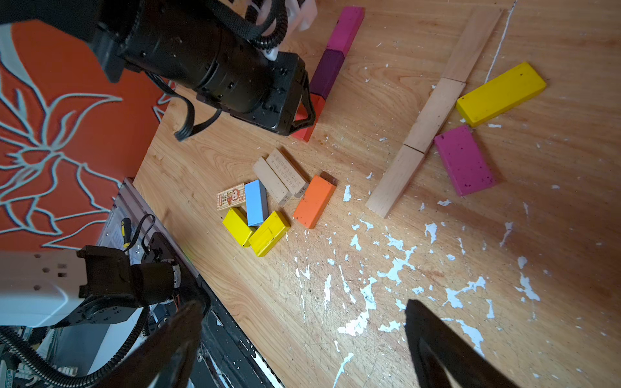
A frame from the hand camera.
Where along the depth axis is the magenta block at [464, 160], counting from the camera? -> 20.9 centimetres
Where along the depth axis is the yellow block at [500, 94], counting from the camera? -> 20.6 centimetres
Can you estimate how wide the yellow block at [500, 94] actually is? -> 3.2 centimetres
